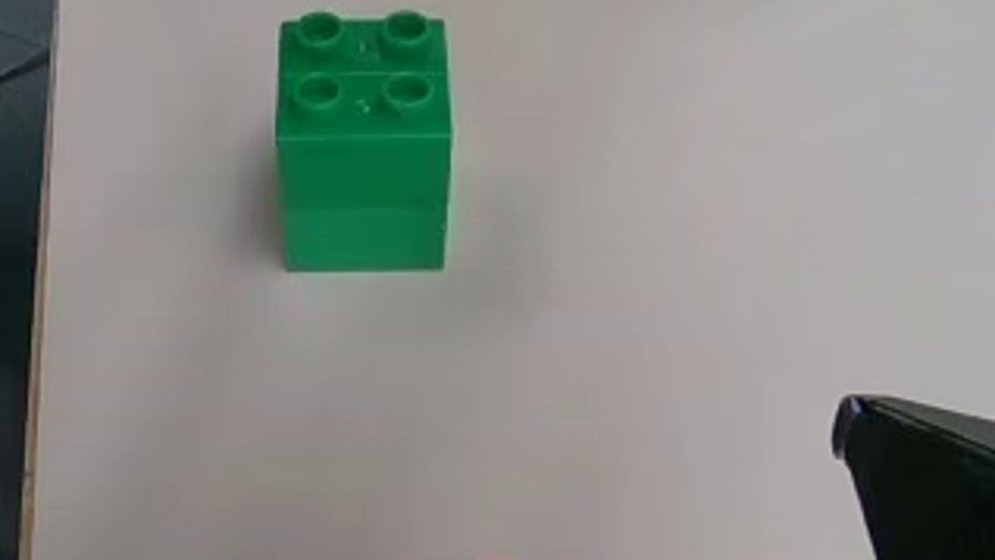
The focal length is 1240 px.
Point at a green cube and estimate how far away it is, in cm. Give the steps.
Location: (361, 114)
Opposite edges: (364, 20), (364, 267)
Size in pixels = 267 - 20 = 247 px
Physical size ≈ 4.6 cm
Distance = focal length × physical size / size in pixels = 1240 × 4.6 / 247 = 23.1 cm
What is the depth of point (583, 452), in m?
0.221
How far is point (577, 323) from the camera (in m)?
0.238
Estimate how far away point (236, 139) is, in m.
0.269
